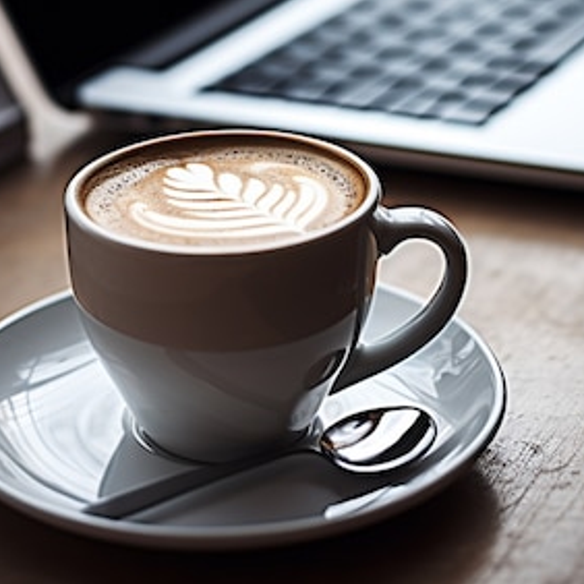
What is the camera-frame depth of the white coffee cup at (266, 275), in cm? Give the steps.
Opposite edges: (68, 280), (467, 280)
Physical size parallel to the image plane ~ 12.2 cm
Size in the image = 467 - 68 = 399 px
Focal length ~ 1700 px
Depth = focal length * physical size / size in the image = 1700 * 12.2 / 399 = 52.0 cm
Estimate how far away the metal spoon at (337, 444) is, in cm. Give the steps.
Opposite edges: (86, 506), (436, 437)
Physical size parallel to the image plane ~ 11.1 cm
Size in the image = sqrt((436 - 86)**2 + (506 - 437)**2) = 357 px
Depth = focal length * physical size / size in the image = 1700 * 11.1 / 357 = 52.9 cm
